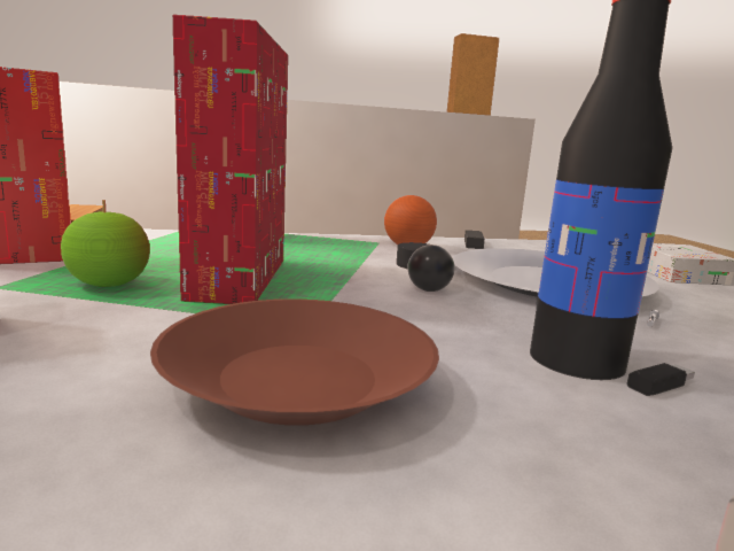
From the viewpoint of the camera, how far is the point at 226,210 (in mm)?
387

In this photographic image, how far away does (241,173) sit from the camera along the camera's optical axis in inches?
14.99

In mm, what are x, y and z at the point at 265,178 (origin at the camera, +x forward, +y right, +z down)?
(421, -82, -78)

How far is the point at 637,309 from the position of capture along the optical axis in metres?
0.312

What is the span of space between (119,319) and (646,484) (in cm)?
32.7

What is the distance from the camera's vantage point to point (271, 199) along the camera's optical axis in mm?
453

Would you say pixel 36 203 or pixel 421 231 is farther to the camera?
pixel 421 231

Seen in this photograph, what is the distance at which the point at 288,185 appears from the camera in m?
1.007

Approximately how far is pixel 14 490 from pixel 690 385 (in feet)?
1.149

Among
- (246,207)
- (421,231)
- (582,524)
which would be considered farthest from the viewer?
(421,231)

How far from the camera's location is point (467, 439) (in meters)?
0.243

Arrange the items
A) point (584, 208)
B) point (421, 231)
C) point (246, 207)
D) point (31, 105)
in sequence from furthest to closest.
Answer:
point (421, 231)
point (31, 105)
point (246, 207)
point (584, 208)

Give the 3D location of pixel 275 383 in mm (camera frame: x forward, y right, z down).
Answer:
(275, -48, 57)

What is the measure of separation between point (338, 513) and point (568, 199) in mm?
217

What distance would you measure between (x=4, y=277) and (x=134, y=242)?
0.413 feet

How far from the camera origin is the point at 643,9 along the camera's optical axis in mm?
278

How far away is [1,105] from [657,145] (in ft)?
1.651

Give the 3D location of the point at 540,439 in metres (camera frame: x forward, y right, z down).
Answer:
(0.247, 0.083, 0.078)

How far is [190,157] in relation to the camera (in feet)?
1.239

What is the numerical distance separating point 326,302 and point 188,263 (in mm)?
122

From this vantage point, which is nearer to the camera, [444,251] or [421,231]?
[444,251]

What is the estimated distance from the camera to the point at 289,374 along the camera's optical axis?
0.287 m

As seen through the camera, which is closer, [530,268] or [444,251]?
[444,251]
